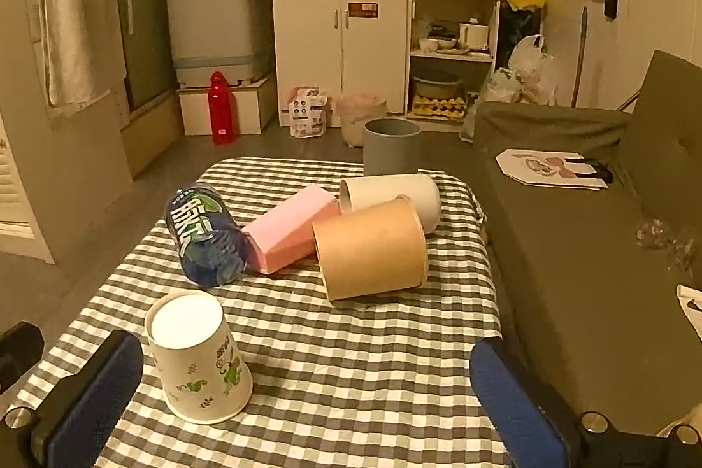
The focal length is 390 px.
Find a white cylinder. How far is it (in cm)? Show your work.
Position in the image: (359, 192)
Endpoints: (341, 182), (440, 207)
Apparent size = √((440 − 341)² + (207 − 182)²) = 102 px
Physical size ≈ 10.9 cm
Depth = focal length × physical size ÷ apparent size = 390 × 10.9 ÷ 102 = 41.7 cm
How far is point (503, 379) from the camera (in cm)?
8.5
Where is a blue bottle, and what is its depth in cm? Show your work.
Position in the image: (211, 244)
Endpoints: (177, 245), (237, 224)
Apparent size = √((237 − 177)² + (245 − 224)²) = 64 px
Physical size ≈ 6.0 cm
Depth = focal length × physical size ÷ apparent size = 390 × 6.0 ÷ 64 = 36.6 cm
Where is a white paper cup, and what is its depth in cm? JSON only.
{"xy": [204, 373], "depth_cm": 23.1}
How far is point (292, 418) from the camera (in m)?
0.257
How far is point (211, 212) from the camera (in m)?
0.369
